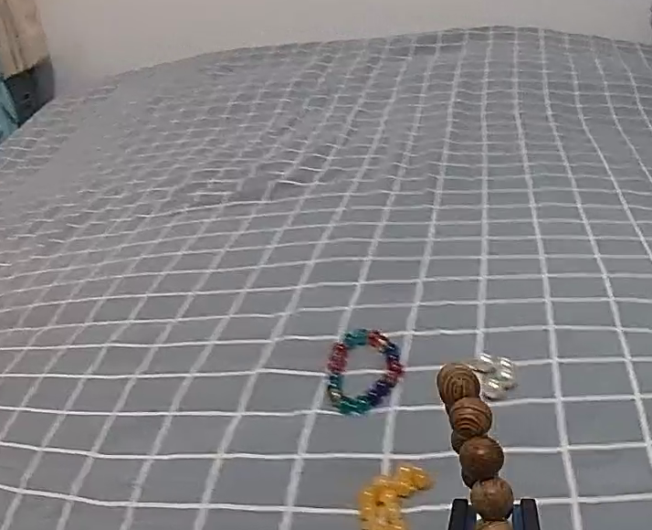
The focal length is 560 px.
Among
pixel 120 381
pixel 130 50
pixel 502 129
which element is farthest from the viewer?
pixel 130 50

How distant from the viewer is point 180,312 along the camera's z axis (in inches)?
18.54

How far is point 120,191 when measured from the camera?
77.9 centimetres

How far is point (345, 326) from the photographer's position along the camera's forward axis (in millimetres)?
411

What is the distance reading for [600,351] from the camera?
337 mm

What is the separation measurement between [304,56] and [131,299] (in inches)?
29.49

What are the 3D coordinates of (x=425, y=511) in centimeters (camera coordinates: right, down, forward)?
(4.7, 12.2, 25.9)

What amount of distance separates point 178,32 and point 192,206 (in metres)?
0.739

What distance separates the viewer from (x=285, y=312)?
1.450 ft

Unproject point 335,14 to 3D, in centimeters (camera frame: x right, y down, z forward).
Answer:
(-1.3, -53.5, 112.8)

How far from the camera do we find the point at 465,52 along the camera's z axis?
3.238 ft

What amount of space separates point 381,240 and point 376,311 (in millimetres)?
118

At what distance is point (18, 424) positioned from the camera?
0.381 metres

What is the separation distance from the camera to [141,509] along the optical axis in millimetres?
293

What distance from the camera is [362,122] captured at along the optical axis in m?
0.829

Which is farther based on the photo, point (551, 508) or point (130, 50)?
point (130, 50)

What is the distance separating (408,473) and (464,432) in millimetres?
198

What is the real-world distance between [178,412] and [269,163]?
454 mm

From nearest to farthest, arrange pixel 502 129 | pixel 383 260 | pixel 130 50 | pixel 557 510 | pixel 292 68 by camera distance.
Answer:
pixel 557 510, pixel 383 260, pixel 502 129, pixel 292 68, pixel 130 50

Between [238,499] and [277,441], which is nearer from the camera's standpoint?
[238,499]

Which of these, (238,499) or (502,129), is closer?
(238,499)

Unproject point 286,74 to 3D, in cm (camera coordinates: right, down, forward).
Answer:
(-9.3, -36.3, 104.3)

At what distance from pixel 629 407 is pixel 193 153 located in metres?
0.727
